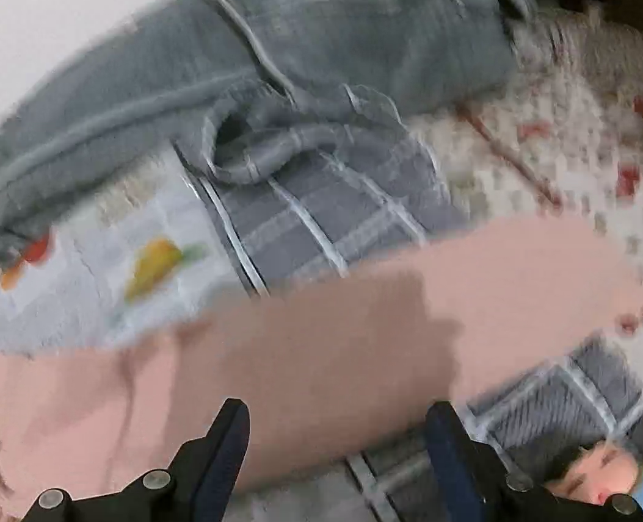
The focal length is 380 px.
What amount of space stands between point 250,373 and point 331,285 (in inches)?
2.23

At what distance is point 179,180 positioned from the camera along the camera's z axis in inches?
11.07

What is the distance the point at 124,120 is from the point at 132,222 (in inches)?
3.63

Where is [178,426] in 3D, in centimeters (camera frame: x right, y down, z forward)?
(-5.6, 6.2, 12.7)

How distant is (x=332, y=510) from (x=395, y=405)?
0.045 metres

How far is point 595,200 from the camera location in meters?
0.178

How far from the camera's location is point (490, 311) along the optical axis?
14.5 centimetres

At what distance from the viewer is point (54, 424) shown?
0.123 meters

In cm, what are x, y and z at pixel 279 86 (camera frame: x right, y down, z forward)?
(-3.2, -13.2, 26.1)

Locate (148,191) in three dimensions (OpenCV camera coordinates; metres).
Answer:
(-0.139, -0.059, 0.280)

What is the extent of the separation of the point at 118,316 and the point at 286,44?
0.227 metres

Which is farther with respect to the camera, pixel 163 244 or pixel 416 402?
pixel 163 244

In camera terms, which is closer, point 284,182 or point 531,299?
point 531,299

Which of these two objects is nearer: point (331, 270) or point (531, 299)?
point (531, 299)

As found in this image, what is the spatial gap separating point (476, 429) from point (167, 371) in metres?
0.126

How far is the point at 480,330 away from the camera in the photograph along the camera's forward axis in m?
0.140

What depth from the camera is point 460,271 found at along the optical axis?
0.537 feet

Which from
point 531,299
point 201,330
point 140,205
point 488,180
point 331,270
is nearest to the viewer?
point 531,299

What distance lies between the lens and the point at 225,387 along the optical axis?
0.145m

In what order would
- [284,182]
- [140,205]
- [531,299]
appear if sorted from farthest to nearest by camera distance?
[140,205], [284,182], [531,299]

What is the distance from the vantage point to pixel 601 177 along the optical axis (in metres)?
0.189

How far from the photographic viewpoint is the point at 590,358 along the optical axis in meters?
0.115

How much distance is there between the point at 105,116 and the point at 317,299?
0.256 meters
